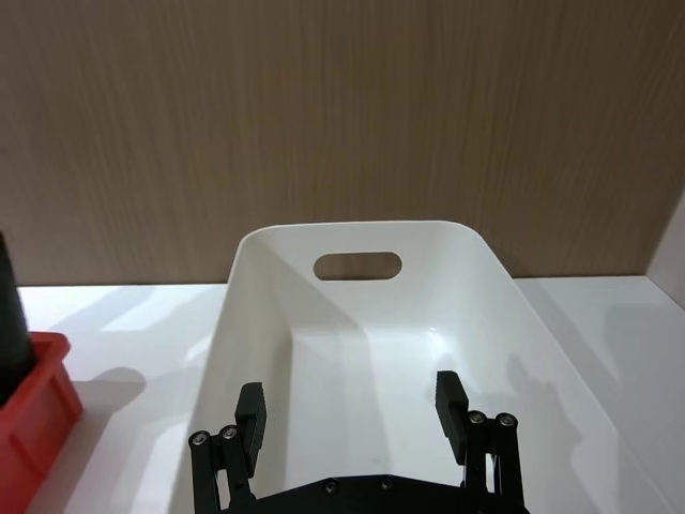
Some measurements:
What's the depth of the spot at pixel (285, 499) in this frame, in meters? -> Somewhere near 0.11 m.
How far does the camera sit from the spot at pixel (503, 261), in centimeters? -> Roughly 49 cm.
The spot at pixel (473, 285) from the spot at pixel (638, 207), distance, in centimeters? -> 25 cm
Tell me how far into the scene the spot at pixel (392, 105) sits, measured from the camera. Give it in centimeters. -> The depth is 39 cm.
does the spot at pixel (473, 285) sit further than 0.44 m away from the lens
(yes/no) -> no
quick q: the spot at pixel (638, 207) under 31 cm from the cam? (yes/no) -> no
